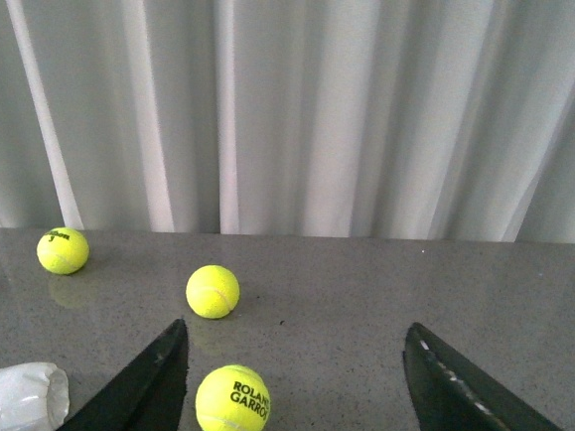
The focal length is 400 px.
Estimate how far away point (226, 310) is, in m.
0.495
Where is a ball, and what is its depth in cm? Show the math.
Pixel: (231, 397)
Edges: (199, 421), (265, 388)
Size in the image = sqrt((265 - 199)**2 + (421 - 388)**2) = 74 px
True size ~ 6.4 cm
Depth = focal length * true size / size in the image = 400 * 6.4 / 74 = 34.6 cm
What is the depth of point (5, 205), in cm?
69.8
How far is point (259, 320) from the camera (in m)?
0.512
